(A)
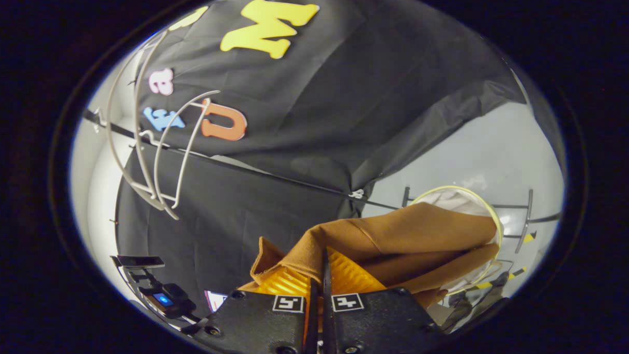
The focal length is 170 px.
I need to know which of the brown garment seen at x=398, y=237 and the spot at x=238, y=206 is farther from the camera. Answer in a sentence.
Between the spot at x=238, y=206 and the brown garment seen at x=398, y=237, the one that lies farther from the camera is the spot at x=238, y=206.

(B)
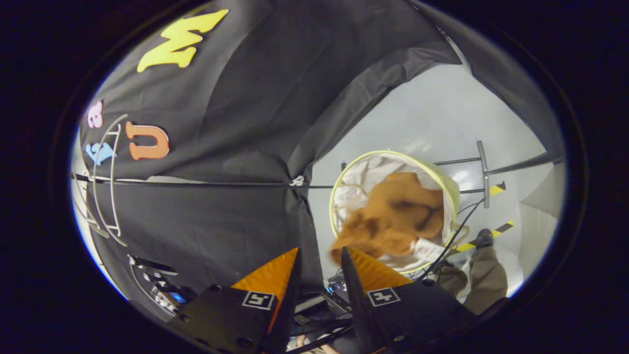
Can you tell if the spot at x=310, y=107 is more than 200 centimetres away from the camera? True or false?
false

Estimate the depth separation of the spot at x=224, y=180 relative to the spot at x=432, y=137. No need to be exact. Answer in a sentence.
Behind the spot at x=432, y=137, at a greater camera distance, sits the spot at x=224, y=180, by 53 centimetres.

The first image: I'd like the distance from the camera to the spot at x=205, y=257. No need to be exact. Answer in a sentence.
Relative to the camera, the spot at x=205, y=257 sits at a depth of 97 centimetres.

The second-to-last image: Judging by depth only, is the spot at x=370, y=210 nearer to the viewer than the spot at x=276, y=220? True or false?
false

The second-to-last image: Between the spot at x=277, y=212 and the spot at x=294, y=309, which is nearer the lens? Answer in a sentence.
Of the spot at x=294, y=309 and the spot at x=277, y=212, the camera is closer to the spot at x=294, y=309.

